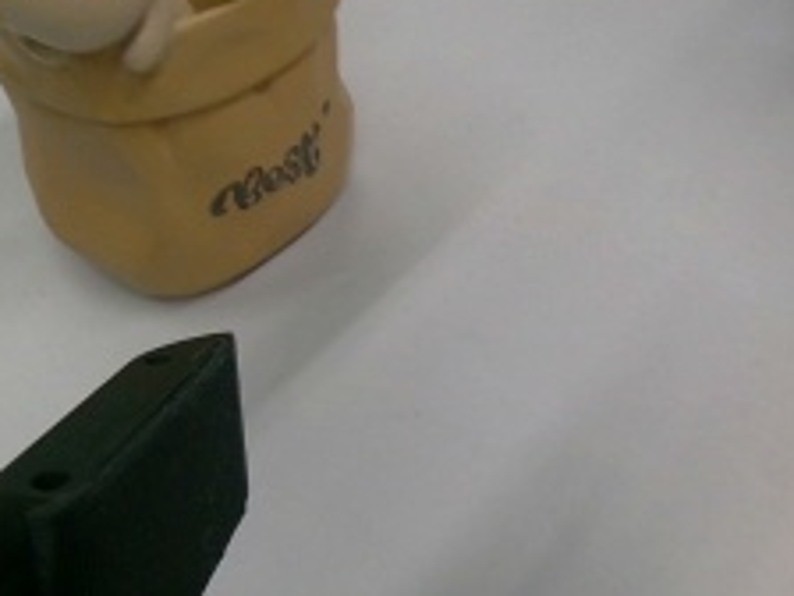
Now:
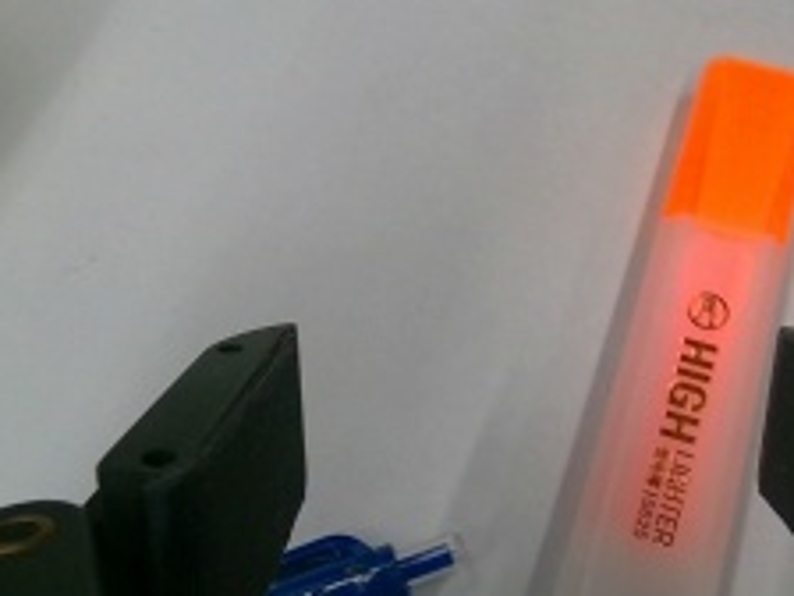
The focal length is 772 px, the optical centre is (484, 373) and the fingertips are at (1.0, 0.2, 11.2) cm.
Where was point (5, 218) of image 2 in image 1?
[353, 356]
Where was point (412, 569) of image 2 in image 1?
out of view
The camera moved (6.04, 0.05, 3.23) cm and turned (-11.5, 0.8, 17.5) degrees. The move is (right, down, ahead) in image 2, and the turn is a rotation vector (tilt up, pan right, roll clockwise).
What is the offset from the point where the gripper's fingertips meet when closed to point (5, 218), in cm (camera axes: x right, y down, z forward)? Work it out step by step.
In image 1: (353, 356)
Lens distortion: small
Without the rotation = (353, 356) rotated by (11.5, -0.8, -17.5) degrees = (316, 244)
Parallax in x = 316 - 5 = 311 px
Pixels from centre = 316 - 484 = -168 px
Depth = (focal length * move right - pixels from centre * move ahead) / parallax = (772 * 6.04 - (-168) * 3.23) / 311 = (4662.88 - (-542.64)) / 311 = 5205.52 / 311 = 16.7 cm
Right of the camera = (x - centre x) * depth / focal length = (5 - 484) * 16.7 / 772 = -10.4 cm
Down from the camera = (y - centre y) * depth / focal length = (218 - 373) * 16.7 / 772 = -3.4 cm
Offset = (right, down, depth) - fingertips = (-10.4, -3.4, 16.7) - (1.0, 0.2, 11.2) = (-11.4, -3.6, 5.5) cm
Is that point where the fingertips would close? no
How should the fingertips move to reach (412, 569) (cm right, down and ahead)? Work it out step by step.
In image 1: out of view, so can't triangulate
Depth by eye ~ 13.2 cm
Right of the camera = (x - centre x) * depth / focal length = (412 - 484) * 13.2 / 772 = -1.2 cm
Down from the camera = (y - centre y) * depth / focal length = (569 - 373) * 13.2 / 772 = 3.4 cm
Offset = (right, down, depth) - fingertips = (-1.2, 3.4, 13.2) - (1.0, 0.2, 11.2) = (-2.2, 3.2, 2.0) cm
Is that point where the fingertips would close? no
